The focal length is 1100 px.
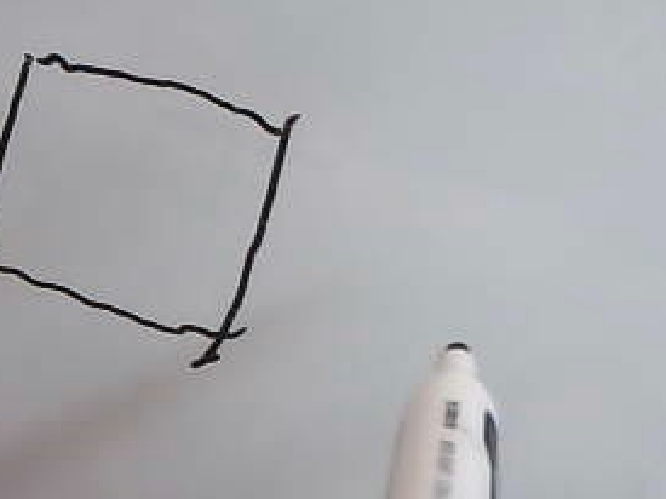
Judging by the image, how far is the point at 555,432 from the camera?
305mm

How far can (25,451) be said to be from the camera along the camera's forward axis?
0.369m

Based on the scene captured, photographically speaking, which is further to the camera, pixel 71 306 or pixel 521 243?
pixel 71 306

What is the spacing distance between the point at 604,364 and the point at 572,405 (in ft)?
0.052

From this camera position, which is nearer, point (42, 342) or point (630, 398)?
point (630, 398)

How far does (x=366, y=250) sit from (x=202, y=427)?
82 millimetres

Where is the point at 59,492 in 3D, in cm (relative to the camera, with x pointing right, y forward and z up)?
(-8.6, 37.1, -7.8)

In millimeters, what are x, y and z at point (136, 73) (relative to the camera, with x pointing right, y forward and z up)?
(-52, 309, 47)

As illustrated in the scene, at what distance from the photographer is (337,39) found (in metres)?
0.287

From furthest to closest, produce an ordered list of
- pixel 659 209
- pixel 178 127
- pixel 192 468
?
pixel 192 468, pixel 178 127, pixel 659 209

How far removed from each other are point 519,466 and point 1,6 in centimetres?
19.1

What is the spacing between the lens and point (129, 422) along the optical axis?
1.153 feet

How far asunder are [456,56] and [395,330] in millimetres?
80

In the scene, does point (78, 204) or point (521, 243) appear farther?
point (78, 204)

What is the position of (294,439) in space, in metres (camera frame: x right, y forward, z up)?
(-0.011, 0.334, -0.057)

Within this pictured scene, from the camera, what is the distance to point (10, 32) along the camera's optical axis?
317 mm

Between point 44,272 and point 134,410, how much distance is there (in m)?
0.049

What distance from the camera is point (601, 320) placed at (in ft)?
0.946

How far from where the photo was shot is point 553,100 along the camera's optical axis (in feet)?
0.894

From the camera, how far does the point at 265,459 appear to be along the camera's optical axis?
1.115ft

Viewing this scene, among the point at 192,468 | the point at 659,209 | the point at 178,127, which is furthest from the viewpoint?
the point at 192,468

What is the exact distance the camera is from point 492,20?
271 millimetres

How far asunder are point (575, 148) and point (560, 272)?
3.4cm
